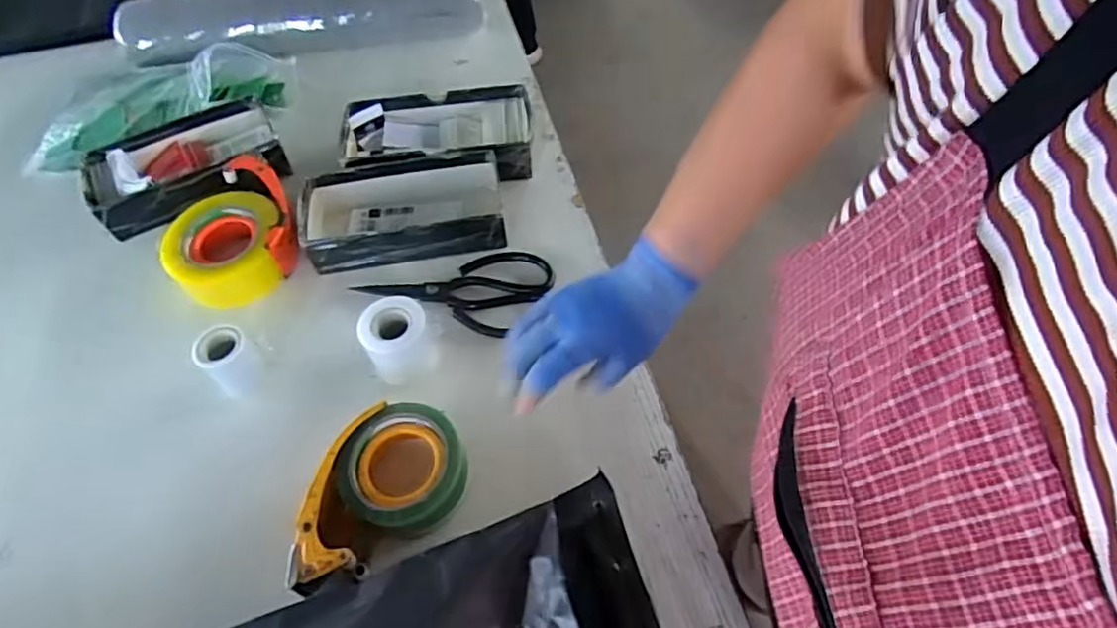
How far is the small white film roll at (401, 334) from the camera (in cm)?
61.1
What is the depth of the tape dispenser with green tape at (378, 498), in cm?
52.6
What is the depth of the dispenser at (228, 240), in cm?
70.1
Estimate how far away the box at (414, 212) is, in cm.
71.7
